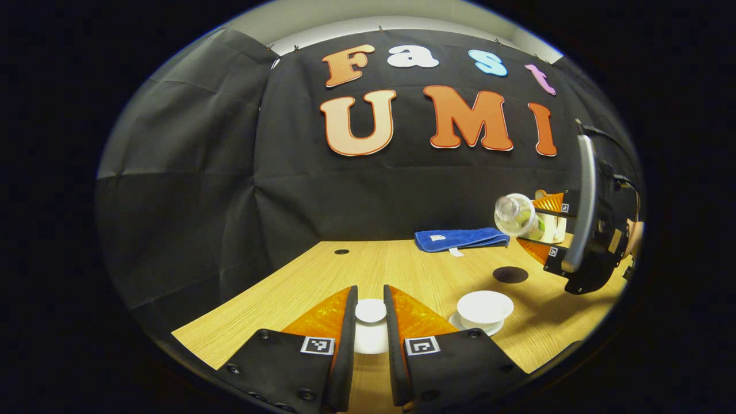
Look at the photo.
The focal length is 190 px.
Measure how much further back the spot at pixel <269, 226> is relative to the spot at pixel <222, 179>. In cm, please. Roughly is fine. Number only. 23
From this vantage point, how far off is the spot at pixel <346, 121>? In cm, please. Roughly is fine. Number only. 66
How long would a straight line from the spot at pixel <478, 274> to the spot at pixel <346, 121> be? In cm, please. Roughly is fine. Number only. 74
Find the distance between the spot at pixel <403, 282> and the camera. In cm, please. Roughly is fine. Number only. 39
Is it more than 30 cm from the camera to the spot at pixel <437, 200>? yes
Which is closer to the camera if you compare the spot at pixel <402, 300> and the spot at pixel <478, 274>? spot at pixel <402, 300>
